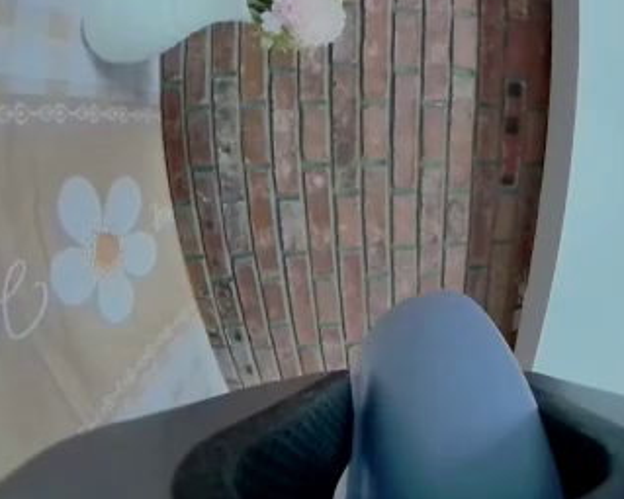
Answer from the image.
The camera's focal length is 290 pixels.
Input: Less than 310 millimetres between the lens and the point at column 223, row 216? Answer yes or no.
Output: No
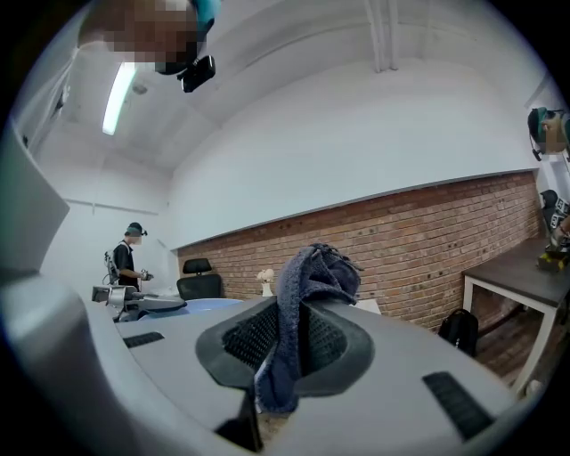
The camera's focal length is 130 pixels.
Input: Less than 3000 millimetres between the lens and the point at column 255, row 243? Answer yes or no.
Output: Yes
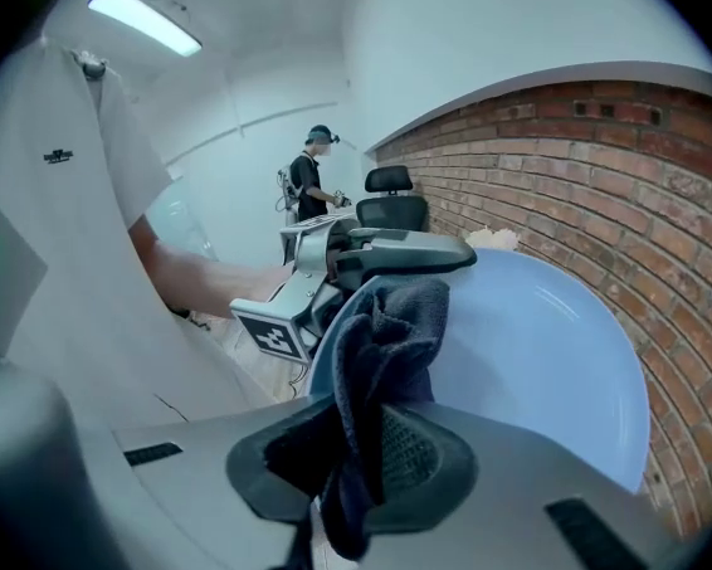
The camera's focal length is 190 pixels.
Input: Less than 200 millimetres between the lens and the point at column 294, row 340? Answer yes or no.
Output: Yes
